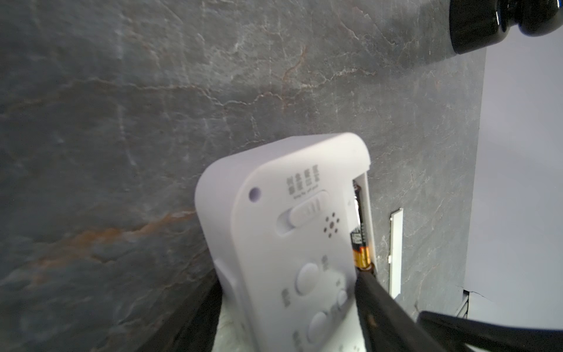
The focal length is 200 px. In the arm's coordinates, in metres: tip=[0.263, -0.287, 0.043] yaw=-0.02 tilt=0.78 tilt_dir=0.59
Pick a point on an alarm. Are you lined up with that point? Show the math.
Alarm: pixel (289, 228)
Spot straight below the gripper: (283, 285)
Gap right in the image ≈ -0.016 m (measured parallel to the ground, though from here the point appears right of the landing spot)
Gap up in the image ≈ 0.035 m
Image right, in the arm's axes = (cos(yaw), sin(yaw)) = (cos(-0.02), sin(-0.02)) = (1.000, -0.020)
Image up, in the arm's axes = (-sin(yaw), cos(yaw)) = (0.020, 1.000)
Move = gap right · image right + gap up · image up = -0.016 · (1.000, -0.020) + 0.035 · (0.020, 1.000) = (-0.015, 0.035) m
Goal = tip + move = (0.263, -0.287) + (-0.015, 0.035) = (0.248, -0.252) m
Distance to move = √((-0.015)² + 0.035²) = 0.038 m
Lined up (within 0.02 m)? 0.038 ≥ 0.02, so no
